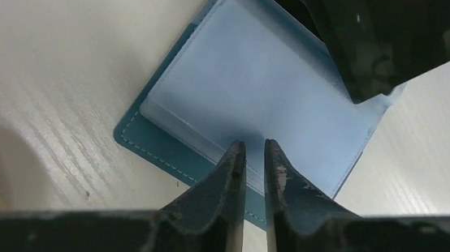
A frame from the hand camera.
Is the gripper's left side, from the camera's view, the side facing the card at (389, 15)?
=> No
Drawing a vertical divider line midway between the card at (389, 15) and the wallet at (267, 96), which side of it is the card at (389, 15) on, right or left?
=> Right
